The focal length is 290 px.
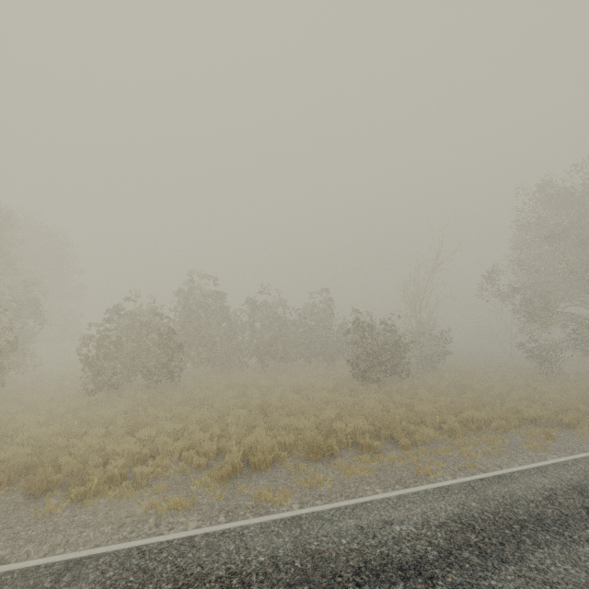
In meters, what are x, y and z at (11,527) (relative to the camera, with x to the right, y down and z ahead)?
(-5.14, 4.24, 5.35)

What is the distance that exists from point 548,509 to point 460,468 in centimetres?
222

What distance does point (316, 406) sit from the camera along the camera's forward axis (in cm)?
1363

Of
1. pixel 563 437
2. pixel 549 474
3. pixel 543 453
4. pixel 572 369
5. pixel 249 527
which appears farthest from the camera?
pixel 572 369

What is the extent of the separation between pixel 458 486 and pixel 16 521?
29.4ft

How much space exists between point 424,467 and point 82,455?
29.9ft

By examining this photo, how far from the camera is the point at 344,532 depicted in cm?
500

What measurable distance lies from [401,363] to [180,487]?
54.1 ft

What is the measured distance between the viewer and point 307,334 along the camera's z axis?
2652cm

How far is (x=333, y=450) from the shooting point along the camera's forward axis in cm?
868

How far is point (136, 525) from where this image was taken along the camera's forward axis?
5.41 m

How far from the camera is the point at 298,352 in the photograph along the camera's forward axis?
26.6 meters

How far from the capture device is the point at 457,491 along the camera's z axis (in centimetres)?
634

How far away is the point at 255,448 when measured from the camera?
827cm

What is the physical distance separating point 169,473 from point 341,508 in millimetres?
4349

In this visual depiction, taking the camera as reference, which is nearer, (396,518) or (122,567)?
(122,567)

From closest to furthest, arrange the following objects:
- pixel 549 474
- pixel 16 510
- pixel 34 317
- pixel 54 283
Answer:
pixel 16 510 → pixel 549 474 → pixel 34 317 → pixel 54 283

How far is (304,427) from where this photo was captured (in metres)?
10.6

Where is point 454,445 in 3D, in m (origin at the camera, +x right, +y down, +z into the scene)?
(5.06, 4.80, 9.34)

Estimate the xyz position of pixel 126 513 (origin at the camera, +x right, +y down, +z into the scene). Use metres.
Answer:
(-3.31, 4.31, 5.81)

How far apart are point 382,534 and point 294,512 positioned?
1.64 m

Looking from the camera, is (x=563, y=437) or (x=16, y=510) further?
(x=563, y=437)
